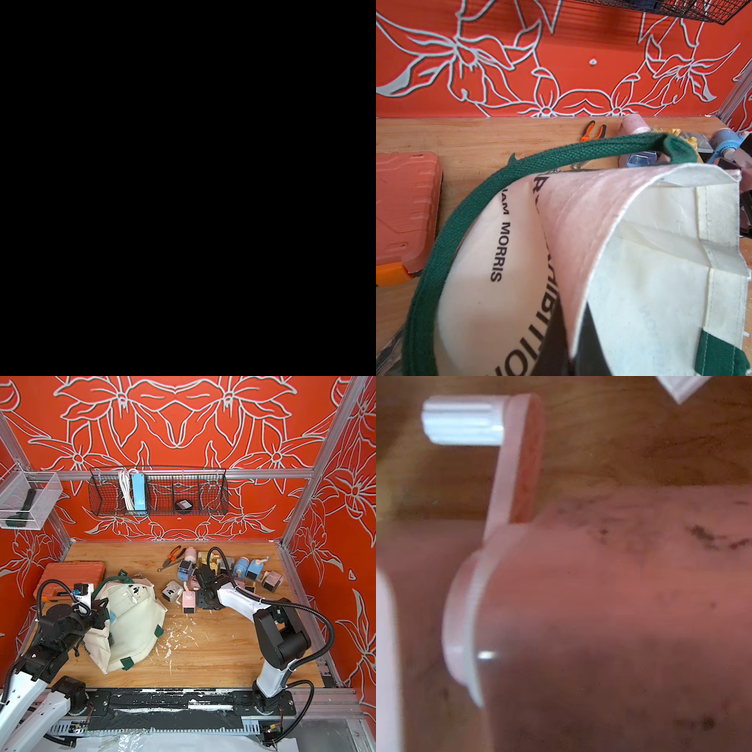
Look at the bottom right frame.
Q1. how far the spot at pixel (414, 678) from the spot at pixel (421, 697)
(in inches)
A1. 0.2 in

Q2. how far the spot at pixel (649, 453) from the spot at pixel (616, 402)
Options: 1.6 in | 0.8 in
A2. 0.8 in

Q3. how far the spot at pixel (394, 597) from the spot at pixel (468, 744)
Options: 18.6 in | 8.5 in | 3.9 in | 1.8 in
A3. 1.8 in

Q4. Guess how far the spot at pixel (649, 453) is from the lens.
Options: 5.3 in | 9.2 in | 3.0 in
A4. 5.3 in

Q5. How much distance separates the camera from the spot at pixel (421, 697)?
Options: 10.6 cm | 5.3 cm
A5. 10.6 cm

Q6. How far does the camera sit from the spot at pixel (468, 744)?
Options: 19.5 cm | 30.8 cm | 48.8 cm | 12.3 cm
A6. 12.3 cm

